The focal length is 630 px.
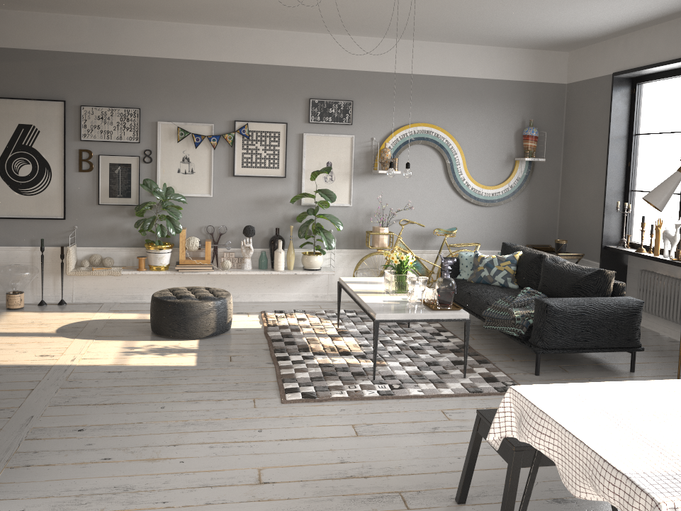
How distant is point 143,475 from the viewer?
319cm

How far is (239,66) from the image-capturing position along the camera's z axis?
21.9ft

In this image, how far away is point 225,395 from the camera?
14.0 feet

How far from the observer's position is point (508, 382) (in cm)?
467

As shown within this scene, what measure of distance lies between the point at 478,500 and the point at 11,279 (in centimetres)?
504

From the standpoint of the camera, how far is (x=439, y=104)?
282 inches

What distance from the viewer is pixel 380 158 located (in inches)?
279

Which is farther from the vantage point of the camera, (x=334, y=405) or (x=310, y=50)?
(x=310, y=50)

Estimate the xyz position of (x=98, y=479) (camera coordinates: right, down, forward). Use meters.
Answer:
(-1.18, 1.09, 3.14)

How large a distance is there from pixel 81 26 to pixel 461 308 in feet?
15.7

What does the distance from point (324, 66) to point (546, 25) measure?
2.36m

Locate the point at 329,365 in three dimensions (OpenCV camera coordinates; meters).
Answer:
(-0.09, 0.84, 4.89)

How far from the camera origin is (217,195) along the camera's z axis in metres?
6.84

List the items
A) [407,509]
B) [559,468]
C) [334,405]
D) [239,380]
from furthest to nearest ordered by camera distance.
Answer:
[239,380], [334,405], [407,509], [559,468]

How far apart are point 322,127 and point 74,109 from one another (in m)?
2.61

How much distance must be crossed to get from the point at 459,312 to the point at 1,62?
204 inches

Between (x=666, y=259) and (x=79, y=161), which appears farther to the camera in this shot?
(x=79, y=161)

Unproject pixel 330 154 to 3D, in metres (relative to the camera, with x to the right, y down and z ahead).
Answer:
(-0.11, -1.13, 6.98)

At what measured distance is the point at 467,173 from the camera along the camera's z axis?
287 inches

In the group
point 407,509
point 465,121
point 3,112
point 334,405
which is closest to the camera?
point 407,509

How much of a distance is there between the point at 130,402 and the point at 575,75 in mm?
5980

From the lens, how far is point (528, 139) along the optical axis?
23.8 ft
